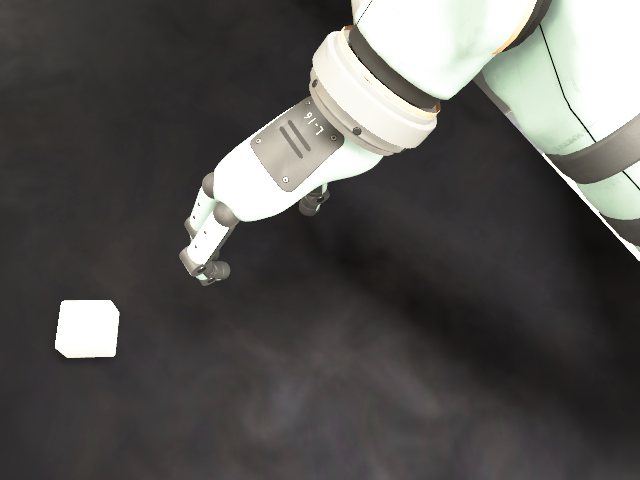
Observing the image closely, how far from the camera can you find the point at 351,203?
483mm

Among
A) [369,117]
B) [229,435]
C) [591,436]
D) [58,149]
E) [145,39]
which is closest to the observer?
[369,117]

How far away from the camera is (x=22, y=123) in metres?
0.482

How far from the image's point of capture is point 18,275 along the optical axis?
1.399ft

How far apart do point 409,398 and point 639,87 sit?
275 mm

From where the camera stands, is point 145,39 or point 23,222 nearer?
point 23,222

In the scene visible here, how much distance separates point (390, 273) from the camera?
460 millimetres

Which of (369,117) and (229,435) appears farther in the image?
(229,435)

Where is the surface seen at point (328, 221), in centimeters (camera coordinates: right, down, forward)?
(0.7, -1.5, 47.3)

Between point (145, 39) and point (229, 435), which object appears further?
point (145, 39)

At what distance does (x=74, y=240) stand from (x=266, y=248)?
0.487 feet

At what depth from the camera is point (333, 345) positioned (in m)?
0.430

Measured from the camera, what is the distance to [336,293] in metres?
0.447

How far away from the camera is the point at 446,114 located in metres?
0.534

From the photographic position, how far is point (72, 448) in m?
0.381

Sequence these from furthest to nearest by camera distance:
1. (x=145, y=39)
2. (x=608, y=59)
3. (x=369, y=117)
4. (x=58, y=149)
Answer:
1. (x=145, y=39)
2. (x=58, y=149)
3. (x=369, y=117)
4. (x=608, y=59)

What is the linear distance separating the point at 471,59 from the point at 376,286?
25.1cm

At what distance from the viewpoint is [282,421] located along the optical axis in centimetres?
40.2

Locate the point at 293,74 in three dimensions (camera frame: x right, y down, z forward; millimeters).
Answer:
(-25, -155, 535)

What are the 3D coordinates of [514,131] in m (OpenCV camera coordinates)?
(0.182, -0.102, 0.535)

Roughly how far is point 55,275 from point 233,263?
133 mm

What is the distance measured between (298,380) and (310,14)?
0.362 meters

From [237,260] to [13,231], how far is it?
17.3 cm
